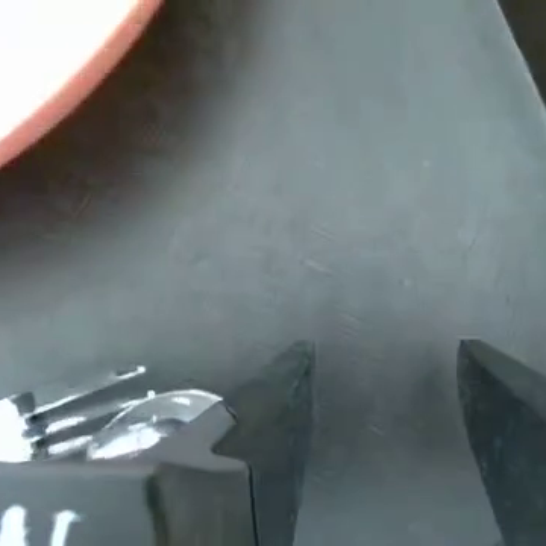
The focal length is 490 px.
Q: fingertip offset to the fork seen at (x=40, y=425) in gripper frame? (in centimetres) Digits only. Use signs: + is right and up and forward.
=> (-8.4, -2.1, 0.4)
